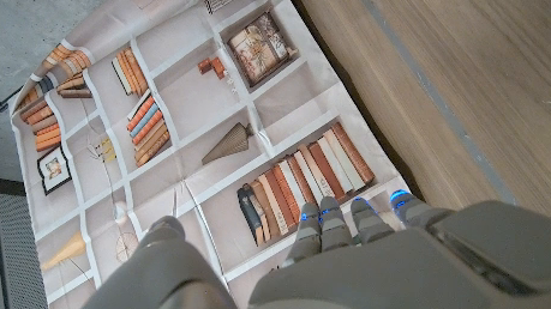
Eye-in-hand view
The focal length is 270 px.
### How far into the scene is the spot at <4, 161>, counting from the camera?
Options: 1926 millimetres | 1198 millimetres
1198 millimetres

### Tell me how far it is between the spot at <219, 262> and the spot at <16, 7>.
Options: 510 millimetres | 933 millimetres | 1707 millimetres
933 millimetres

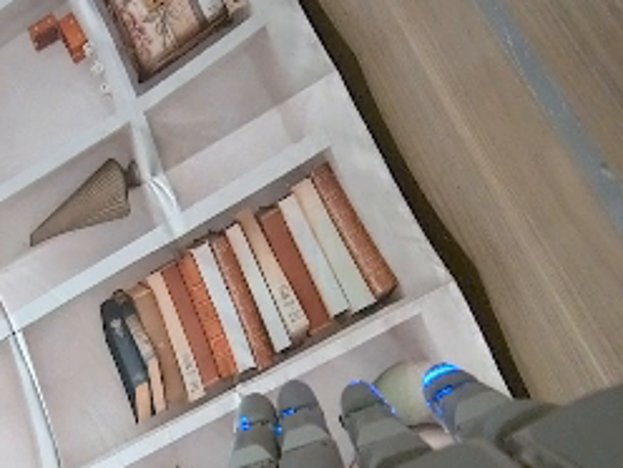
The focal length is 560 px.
### How far into the scene is the spot at <403, 172>, counting from the camera?
Options: 300 millimetres | 546 millimetres
546 millimetres

### Tell me how far it is between the spot at <403, 172> and the spot at <420, 54>.
Options: 126 millimetres | 221 millimetres | 387 millimetres | 72 millimetres
126 millimetres

